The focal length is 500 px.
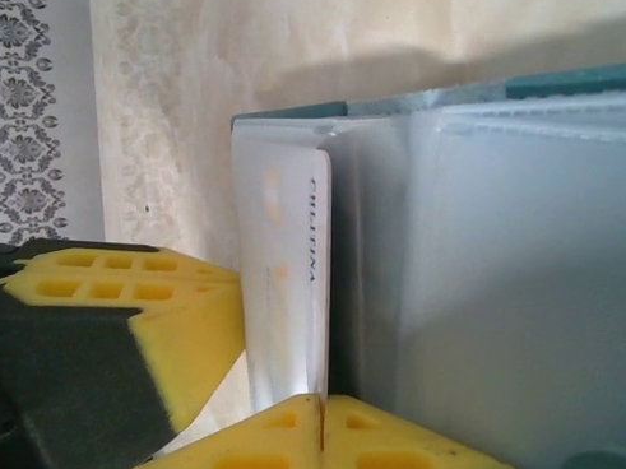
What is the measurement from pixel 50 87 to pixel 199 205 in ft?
1.33

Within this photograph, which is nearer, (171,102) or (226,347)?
(226,347)

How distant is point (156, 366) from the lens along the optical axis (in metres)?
0.12

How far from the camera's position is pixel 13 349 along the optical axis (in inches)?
4.49

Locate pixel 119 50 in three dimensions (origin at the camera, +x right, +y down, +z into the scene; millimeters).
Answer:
(-136, -129, 350)

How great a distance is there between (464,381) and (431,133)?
0.04 m

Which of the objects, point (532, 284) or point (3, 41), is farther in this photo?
point (3, 41)

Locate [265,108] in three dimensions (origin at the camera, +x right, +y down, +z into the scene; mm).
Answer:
(-14, -36, 145)

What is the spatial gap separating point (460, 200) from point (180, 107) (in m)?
0.18

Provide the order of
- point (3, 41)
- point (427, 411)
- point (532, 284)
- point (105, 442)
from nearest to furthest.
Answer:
point (532, 284), point (427, 411), point (105, 442), point (3, 41)

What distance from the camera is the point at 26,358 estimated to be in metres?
0.12

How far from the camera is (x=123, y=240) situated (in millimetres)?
439

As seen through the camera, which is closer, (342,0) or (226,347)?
(342,0)

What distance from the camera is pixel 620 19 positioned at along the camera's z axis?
0.184 feet

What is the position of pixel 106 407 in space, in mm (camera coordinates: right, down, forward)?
(-51, 42, 123)

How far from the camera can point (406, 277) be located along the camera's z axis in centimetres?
8.4

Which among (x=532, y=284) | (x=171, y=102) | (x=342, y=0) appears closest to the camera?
(x=532, y=284)

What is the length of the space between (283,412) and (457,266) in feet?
0.12

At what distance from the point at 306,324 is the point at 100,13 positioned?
407 mm

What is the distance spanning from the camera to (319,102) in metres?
0.12

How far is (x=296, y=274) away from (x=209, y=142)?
11.2 cm

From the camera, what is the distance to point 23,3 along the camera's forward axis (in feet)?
1.59

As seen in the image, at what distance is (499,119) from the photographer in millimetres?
63
